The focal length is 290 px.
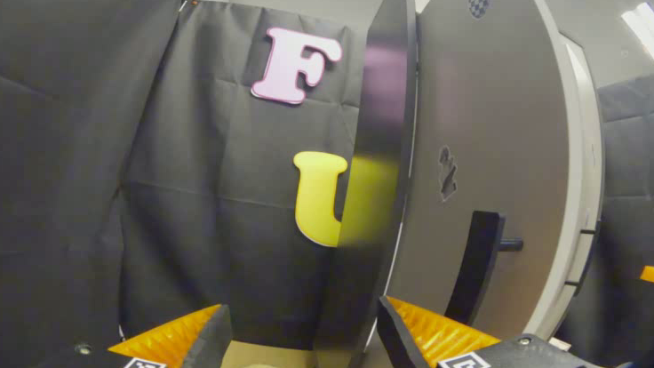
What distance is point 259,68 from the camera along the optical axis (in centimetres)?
86.4

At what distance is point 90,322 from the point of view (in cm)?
46.2

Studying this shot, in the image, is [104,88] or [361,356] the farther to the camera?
[104,88]

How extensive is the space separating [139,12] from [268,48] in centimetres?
48.2

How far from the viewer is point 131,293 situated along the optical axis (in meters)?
0.634

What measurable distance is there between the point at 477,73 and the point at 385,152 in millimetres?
215

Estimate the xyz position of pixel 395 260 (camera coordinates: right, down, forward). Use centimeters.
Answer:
(9.6, 12.0, 37.1)

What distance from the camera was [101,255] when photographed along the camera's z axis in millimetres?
542

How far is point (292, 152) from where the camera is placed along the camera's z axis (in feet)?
2.807

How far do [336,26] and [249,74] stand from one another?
45.5 cm

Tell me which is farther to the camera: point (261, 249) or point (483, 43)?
point (261, 249)

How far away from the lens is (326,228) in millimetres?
825

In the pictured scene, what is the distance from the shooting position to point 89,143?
504mm

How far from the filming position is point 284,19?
3.033 feet

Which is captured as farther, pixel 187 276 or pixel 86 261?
pixel 187 276

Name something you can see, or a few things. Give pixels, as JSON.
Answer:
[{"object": "dark vertical bar handle", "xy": [474, 265]}]

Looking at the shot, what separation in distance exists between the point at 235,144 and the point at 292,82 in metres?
0.316

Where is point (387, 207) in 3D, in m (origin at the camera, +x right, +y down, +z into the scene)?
(0.085, 0.038, 0.388)
